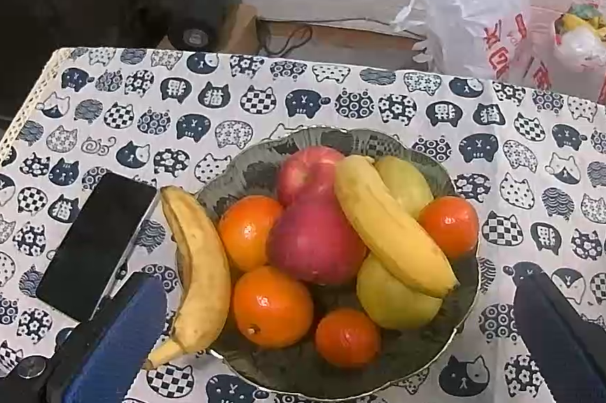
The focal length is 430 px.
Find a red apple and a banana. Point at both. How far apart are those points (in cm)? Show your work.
Red apple: pixel (307, 171), depth: about 36.0 cm
Banana: pixel (389, 231), depth: about 26.0 cm
Offset in the image plane: about 6.6 cm
Depth offset = 36.0 - 26.0 = 10.0 cm
Straight-line distance = sqrt(offset in the image plane^2 + depth offset^2) = sqrt(6.6^2 + 10.0^2) = 12.0 cm
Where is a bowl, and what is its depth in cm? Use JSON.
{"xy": [295, 370], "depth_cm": 29.1}
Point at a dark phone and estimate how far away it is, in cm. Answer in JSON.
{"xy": [78, 278], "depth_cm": 33.7}
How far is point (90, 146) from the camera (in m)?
0.44
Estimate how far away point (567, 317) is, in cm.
8.3
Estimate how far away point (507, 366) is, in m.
0.29
